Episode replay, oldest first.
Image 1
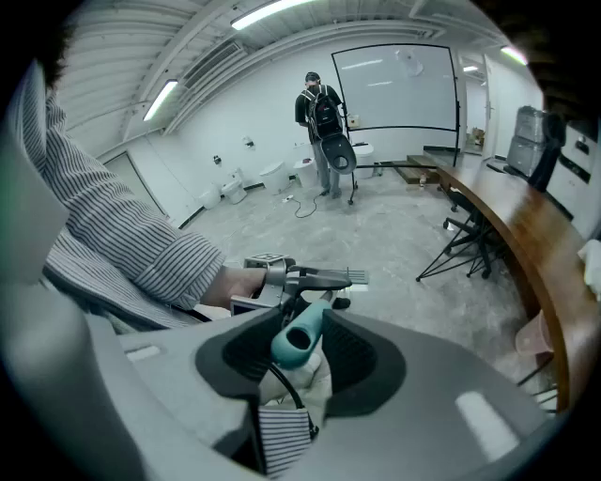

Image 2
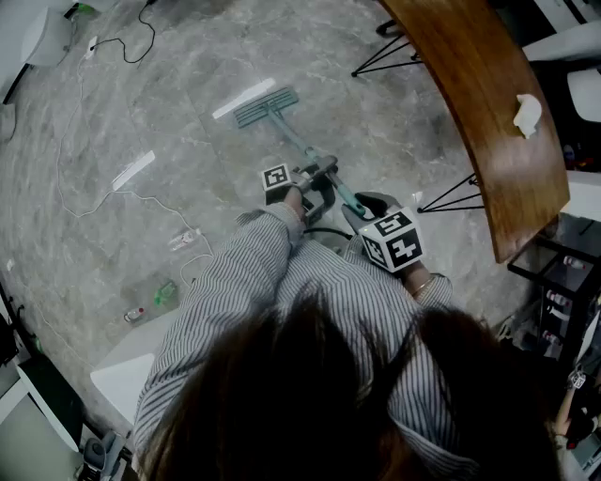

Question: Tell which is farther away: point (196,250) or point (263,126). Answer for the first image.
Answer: Point (263,126) sits farther back.

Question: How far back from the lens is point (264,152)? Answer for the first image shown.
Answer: About 2.87 m from the camera.

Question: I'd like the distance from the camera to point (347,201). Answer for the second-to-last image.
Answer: It's roughly 1.84 m from the lens.

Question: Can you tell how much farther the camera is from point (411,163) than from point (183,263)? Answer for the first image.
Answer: 1.95 m behind.

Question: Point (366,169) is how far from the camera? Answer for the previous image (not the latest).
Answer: Approximately 2.17 m.

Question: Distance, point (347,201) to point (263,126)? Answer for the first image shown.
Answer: About 2.46 m, straight-line.

